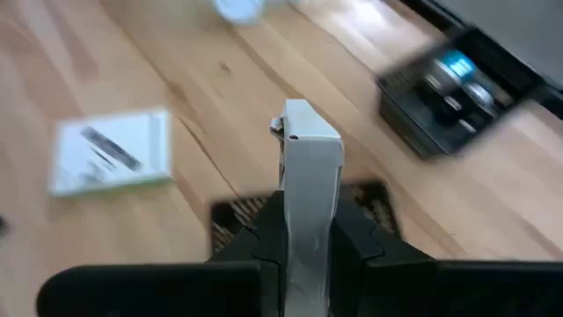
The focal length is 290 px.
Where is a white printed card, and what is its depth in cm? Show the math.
Location: (110, 152)
Opposite edges: (53, 160), (168, 144)
Size in the image = sqrt((168 - 53)^2 + (160 - 144)^2) = 116 px
Physical size: about 11.8 cm
Depth = focal length * physical size / size in the image = 290 * 11.8 / 116 = 29.5 cm
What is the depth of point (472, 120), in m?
0.32
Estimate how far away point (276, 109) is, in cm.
34.3
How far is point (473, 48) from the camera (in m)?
0.34
